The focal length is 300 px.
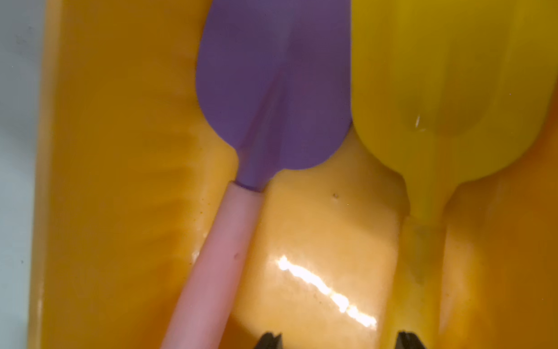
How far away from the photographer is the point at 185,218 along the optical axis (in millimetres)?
157

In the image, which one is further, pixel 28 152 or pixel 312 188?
pixel 28 152

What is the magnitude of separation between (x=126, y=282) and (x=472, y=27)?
15.9 centimetres

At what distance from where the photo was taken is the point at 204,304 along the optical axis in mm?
140

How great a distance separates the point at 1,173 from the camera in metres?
0.211

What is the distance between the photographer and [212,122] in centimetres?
14.5

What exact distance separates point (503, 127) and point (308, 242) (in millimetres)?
92

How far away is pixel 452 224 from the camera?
11.8 cm

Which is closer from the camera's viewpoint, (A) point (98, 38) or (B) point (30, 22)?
(A) point (98, 38)

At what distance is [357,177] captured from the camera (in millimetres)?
131

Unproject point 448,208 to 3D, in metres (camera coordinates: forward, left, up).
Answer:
(0.118, -0.072, -0.014)

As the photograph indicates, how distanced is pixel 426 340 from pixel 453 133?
7.4 centimetres

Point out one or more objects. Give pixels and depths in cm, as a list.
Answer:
- yellow shovel (473, 24): 9.0 cm

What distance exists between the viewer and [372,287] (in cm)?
13.6

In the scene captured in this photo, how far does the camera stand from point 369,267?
13.5 centimetres

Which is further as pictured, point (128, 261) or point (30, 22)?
point (30, 22)

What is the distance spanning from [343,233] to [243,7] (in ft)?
0.331

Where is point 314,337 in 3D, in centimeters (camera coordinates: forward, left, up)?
(15.0, -1.9, -7.6)
